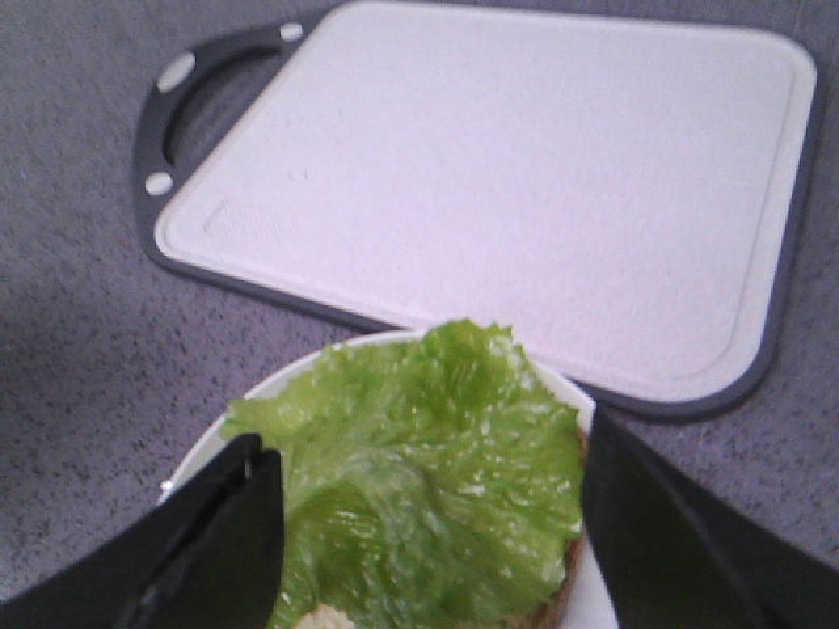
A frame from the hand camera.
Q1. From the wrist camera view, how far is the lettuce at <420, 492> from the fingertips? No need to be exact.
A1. 9 cm

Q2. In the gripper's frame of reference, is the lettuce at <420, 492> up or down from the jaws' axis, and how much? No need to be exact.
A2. down: 5 cm

